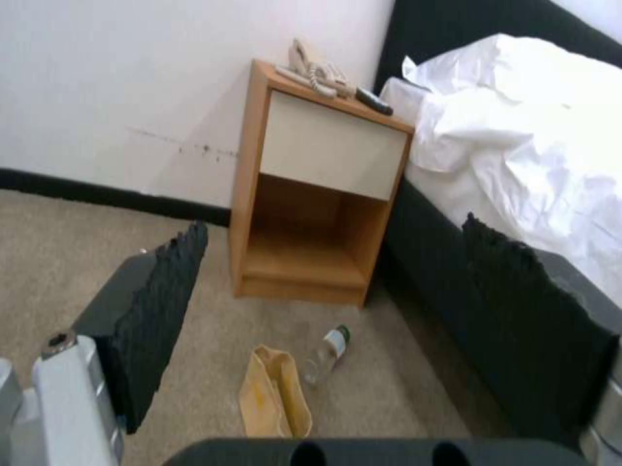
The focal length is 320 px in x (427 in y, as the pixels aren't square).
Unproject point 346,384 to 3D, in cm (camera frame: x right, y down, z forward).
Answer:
(8.8, 27.7, 76.7)

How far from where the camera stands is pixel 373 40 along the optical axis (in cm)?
103.7

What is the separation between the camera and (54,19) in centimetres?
79.9

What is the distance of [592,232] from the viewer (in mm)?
427

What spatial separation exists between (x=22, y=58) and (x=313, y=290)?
2.954 ft

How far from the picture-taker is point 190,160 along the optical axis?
1024mm

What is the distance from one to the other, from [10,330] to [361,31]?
105.8 centimetres

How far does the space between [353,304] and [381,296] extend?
0.136 meters

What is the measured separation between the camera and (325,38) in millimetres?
994

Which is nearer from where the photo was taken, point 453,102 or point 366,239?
point 453,102

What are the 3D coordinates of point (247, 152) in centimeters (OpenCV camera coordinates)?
(-17.4, -16.7, 86.2)

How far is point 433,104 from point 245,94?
56.3cm

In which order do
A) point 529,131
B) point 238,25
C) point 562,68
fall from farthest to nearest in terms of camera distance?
1. point 238,25
2. point 562,68
3. point 529,131

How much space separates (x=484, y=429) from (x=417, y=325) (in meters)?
0.296

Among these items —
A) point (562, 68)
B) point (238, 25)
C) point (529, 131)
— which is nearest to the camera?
point (529, 131)

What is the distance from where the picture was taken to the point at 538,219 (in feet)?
1.541

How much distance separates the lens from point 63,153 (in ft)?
3.010

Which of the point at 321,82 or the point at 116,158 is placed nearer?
the point at 321,82

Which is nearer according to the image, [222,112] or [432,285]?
[432,285]

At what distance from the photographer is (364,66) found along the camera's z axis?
106.3cm

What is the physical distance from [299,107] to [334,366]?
1.584 feet

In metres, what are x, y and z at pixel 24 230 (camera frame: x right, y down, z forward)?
(-0.739, -0.007, 0.804)

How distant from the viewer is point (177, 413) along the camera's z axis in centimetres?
58.5
